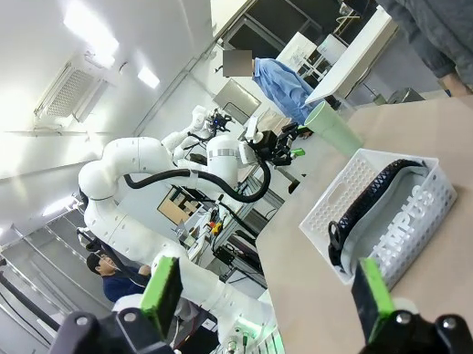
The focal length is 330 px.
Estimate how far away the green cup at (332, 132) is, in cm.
88.0
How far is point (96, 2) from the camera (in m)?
2.128
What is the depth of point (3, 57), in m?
1.618
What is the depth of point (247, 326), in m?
0.894
